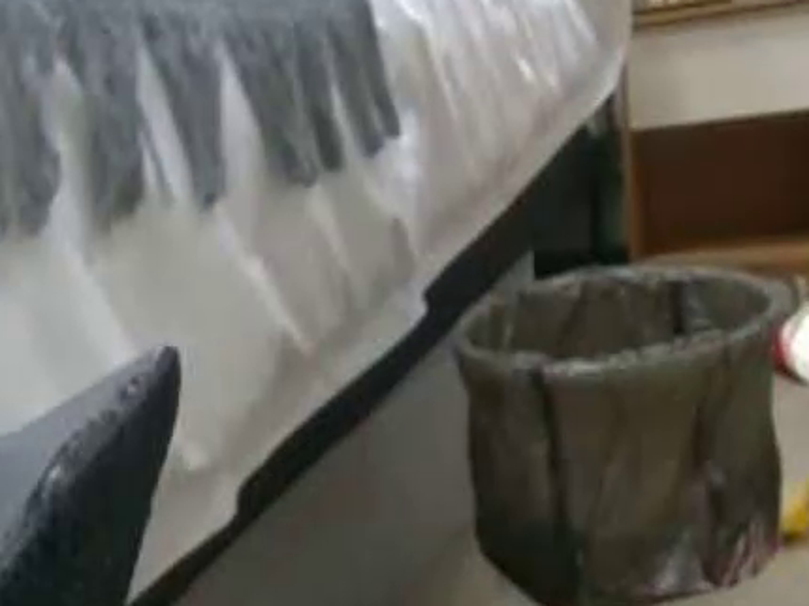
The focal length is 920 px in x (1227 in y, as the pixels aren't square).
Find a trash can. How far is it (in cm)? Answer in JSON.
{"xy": [623, 430], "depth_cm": 59.7}
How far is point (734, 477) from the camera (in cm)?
61.0
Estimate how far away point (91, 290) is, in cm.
44.2
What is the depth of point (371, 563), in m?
0.924
